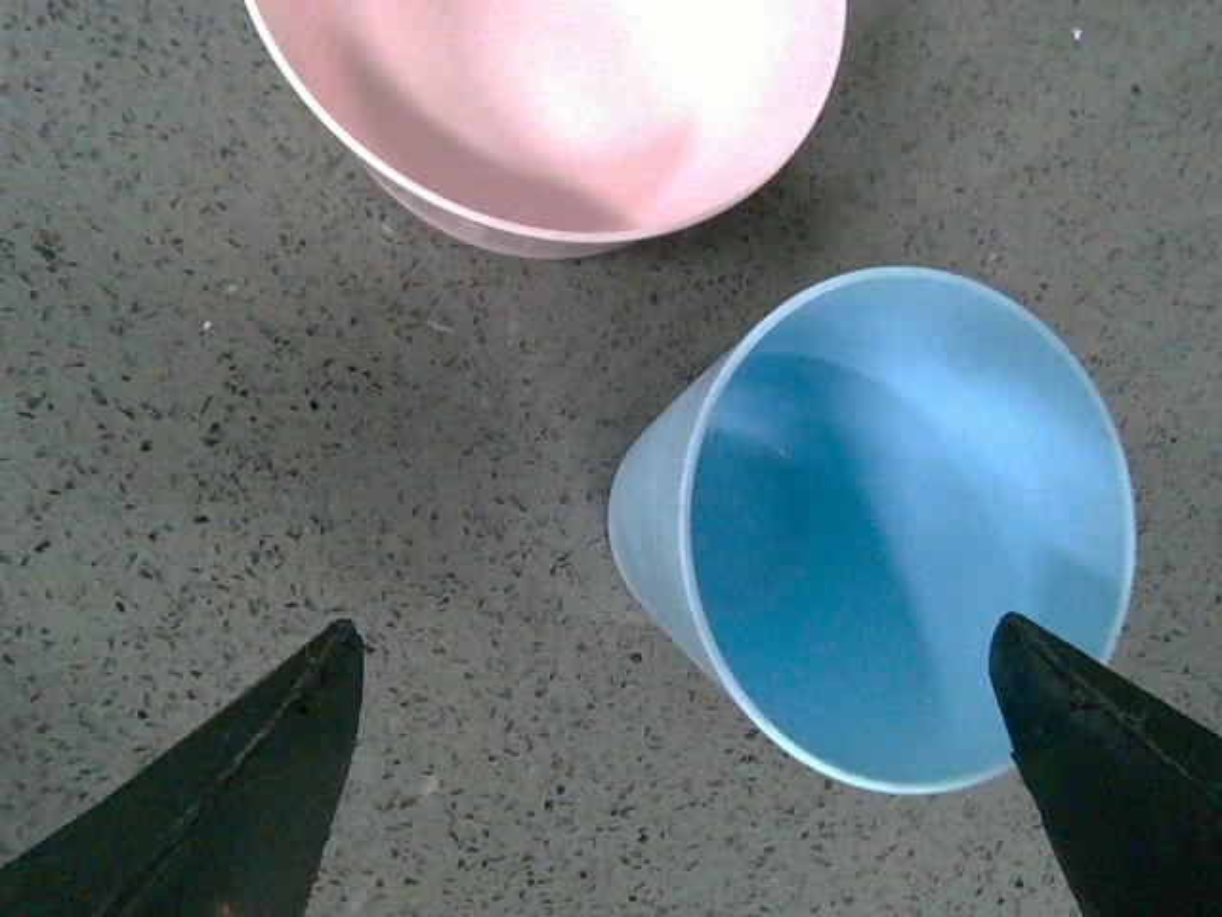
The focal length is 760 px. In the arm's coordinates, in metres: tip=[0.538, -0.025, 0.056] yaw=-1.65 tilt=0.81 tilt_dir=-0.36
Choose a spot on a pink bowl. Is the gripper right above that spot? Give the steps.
Pink bowl: at (556, 106)
Spot straight below the gripper: (671, 638)
Offset right in the image ≈ -0.006 m
Offset up in the image ≈ 0.127 m
Image right, in the arm's axes = (cos(yaw), sin(yaw)) = (cos(-1.65), sin(-1.65)) = (-0.079, -0.997)
Image up, in the arm's axes = (-sin(yaw), cos(yaw)) = (0.997, -0.079)
Move = offset right × image right + offset up × image up = -0.006 × (-0.079, -0.997) + 0.127 × (0.997, -0.079) = (0.127, -0.004) m
Target = tip + move = (0.538, -0.025) + (0.127, -0.004) = (0.665, -0.029) m
Length of the move = √(0.127² + (-0.004)²) = 0.127 m
Lined up (within 0.02 m)? 0.127 ≥ 0.02, so no
